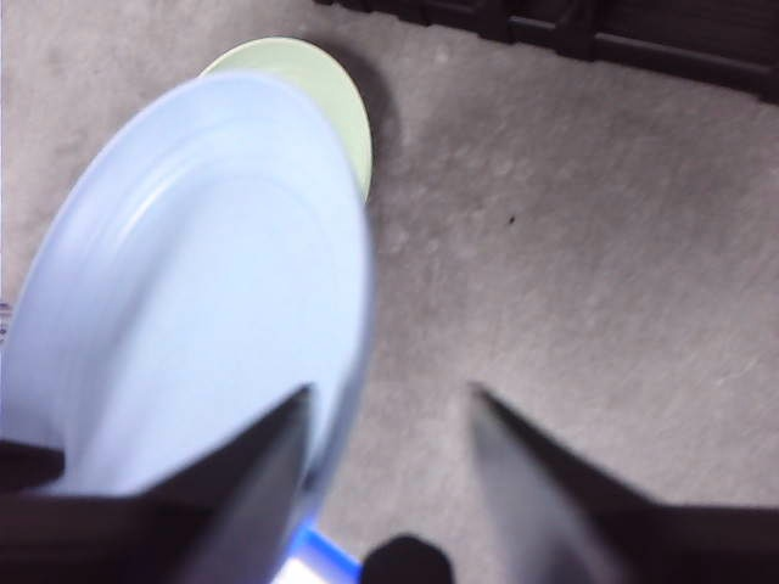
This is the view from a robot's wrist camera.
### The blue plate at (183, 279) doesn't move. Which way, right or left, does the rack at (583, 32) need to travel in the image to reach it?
Left

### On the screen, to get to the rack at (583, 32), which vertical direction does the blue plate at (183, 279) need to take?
Up

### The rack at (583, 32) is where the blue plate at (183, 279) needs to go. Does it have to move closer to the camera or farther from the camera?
Farther

